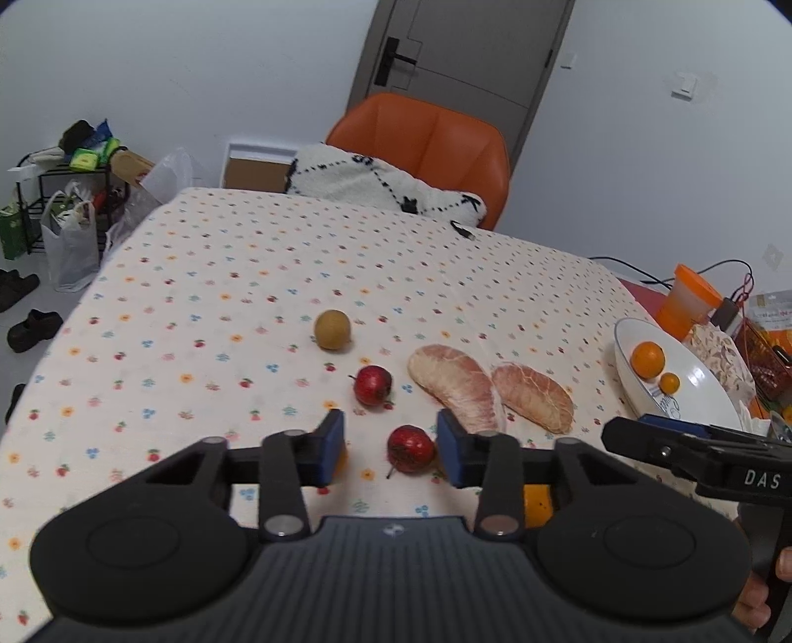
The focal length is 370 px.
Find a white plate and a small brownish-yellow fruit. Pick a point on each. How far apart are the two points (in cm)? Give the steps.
White plate: pixel (699, 400), depth ≈ 31.5 cm
Small brownish-yellow fruit: pixel (331, 329), depth ≈ 23.8 cm
Difference in the image plane ≈ 40.7 cm
Depth difference = 31.5 − 23.8 = 7.7 cm
Straight-line distance = √(difference in the image plane² + depth difference²) = √(40.7² + 7.7²) = 41.4 cm
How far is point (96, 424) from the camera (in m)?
0.146
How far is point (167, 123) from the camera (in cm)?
119.7
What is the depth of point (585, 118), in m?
1.176
